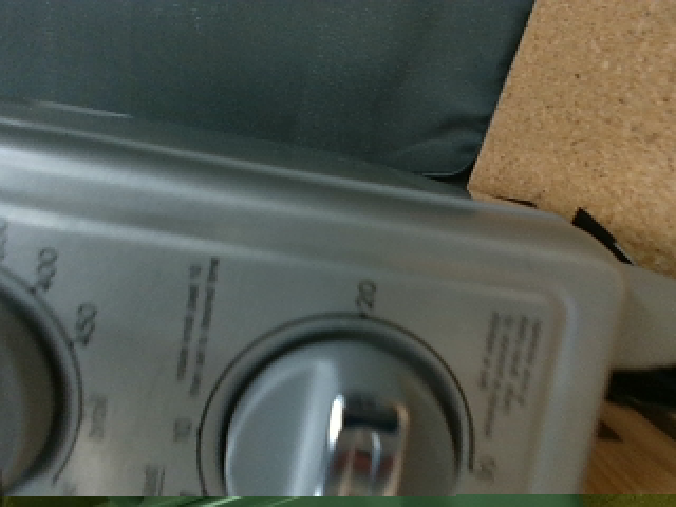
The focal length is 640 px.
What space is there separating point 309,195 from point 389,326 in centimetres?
2.4

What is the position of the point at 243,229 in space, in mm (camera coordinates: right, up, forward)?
(-16, 3, 96)

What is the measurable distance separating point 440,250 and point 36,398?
0.064 m

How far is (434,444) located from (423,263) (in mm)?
27

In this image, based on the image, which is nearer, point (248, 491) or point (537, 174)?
point (248, 491)

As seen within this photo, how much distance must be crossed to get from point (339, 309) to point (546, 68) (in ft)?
0.780

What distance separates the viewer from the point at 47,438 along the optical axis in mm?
98

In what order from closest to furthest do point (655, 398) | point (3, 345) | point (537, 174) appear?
point (3, 345)
point (655, 398)
point (537, 174)

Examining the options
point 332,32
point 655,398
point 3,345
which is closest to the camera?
point 3,345

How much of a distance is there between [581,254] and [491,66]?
26.7cm

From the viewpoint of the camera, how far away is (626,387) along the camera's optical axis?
17.1cm

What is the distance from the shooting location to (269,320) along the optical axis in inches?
3.87

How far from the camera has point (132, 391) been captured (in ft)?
0.323

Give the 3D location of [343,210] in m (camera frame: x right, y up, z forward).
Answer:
(-0.001, 0.006, 0.098)

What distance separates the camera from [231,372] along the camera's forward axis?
3.90 inches

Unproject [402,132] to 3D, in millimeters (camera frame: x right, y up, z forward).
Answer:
(31, 69, 371)

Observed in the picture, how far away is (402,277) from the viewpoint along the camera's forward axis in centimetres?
9.9

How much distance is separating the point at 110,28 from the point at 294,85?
0.333 ft

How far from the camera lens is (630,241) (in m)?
0.222

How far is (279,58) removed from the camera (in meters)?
0.352

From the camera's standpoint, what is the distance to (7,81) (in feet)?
1.194

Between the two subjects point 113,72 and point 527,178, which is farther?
point 113,72
